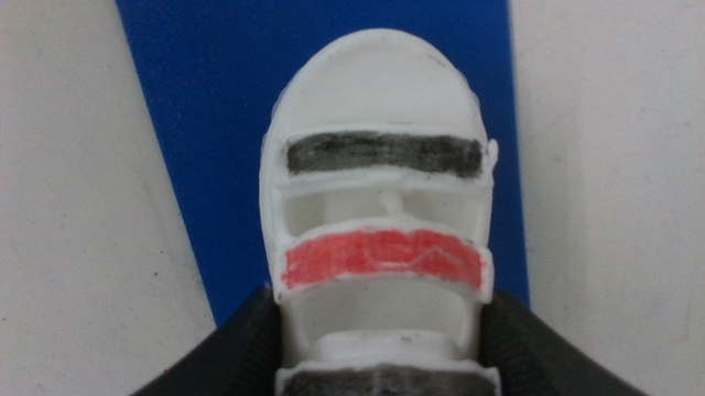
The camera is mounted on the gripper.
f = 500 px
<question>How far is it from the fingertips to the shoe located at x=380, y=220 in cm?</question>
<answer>3.9 centimeters</answer>
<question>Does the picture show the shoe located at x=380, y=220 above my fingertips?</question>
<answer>yes</answer>
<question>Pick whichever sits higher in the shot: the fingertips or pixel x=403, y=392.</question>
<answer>the fingertips</answer>
